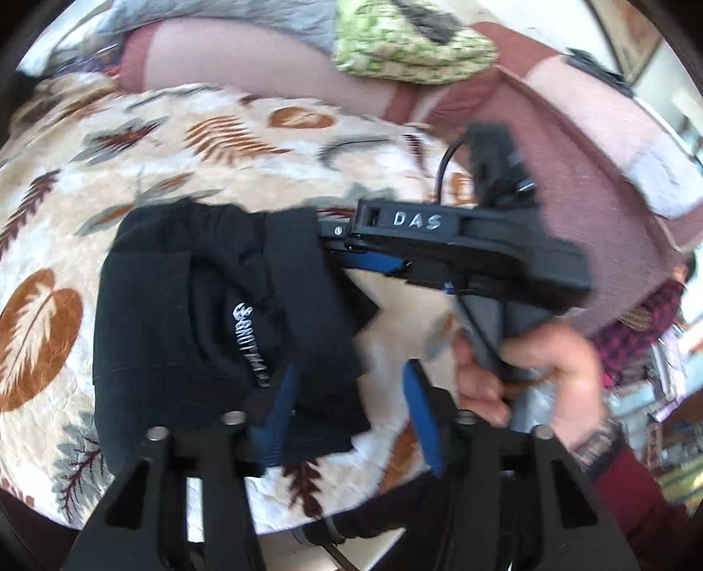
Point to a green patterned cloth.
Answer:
[413, 48]

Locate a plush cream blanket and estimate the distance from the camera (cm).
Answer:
[184, 145], 27.3 cm

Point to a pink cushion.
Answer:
(246,61)

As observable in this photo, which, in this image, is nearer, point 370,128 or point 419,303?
point 419,303

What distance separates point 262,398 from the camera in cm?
8.6

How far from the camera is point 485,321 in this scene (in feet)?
0.410

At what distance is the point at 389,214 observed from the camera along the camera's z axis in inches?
4.02

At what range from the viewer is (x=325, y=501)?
0.160 m

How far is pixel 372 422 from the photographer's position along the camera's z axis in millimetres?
202

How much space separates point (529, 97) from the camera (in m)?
0.482

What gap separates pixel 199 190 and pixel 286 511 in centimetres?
31.4

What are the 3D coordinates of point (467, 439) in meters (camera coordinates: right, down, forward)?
(0.036, 0.044, 0.068)

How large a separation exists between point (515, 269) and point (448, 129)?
32.54 inches

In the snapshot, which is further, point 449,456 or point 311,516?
point 311,516

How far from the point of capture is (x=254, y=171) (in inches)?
11.70

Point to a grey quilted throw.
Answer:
(252, 7)

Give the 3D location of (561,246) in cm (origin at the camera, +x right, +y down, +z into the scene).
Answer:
(8.2, -1.8, 8.0)

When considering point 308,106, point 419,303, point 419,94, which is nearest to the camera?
point 419,303

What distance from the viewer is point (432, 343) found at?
0.266m

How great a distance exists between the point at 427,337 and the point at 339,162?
292 millimetres

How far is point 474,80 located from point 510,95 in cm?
12.0
